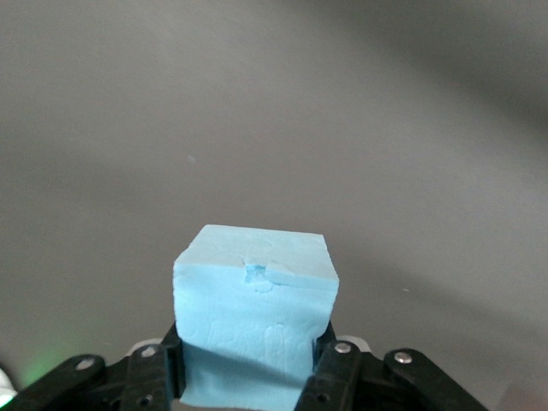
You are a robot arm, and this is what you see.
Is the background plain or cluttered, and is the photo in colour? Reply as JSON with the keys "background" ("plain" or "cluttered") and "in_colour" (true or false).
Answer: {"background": "plain", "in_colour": true}
need distance the dented matte foam blue block seen at x=253, y=320 to point x=309, y=157
Answer: From the dented matte foam blue block seen at x=253, y=320 to point x=309, y=157 it is 40.0 cm.
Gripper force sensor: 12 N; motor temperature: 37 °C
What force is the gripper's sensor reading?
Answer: The gripper force sensor reads 12 N.
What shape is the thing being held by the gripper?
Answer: It is a roughly box-shaped block with flat faces.
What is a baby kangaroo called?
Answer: A joey
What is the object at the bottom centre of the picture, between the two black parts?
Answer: A light blue foam block
Has the dented matte foam blue block seen at x=253, y=320 got more than 25 cm of space between it and the camera?
Answer: No
